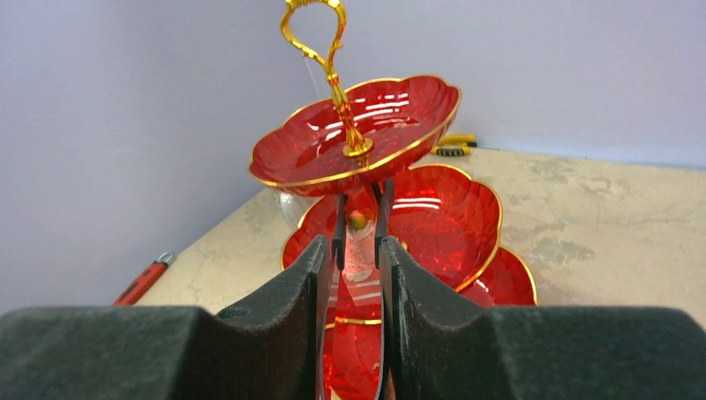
Prompt: Report the depth value at the gold handle at (359, 145). Tell me briefly.
Response: Depth: 26 cm.

Prompt: Follow the gripper's pointing line: does it get within 2 cm of the gold handle at (359, 145)?
Response: No.

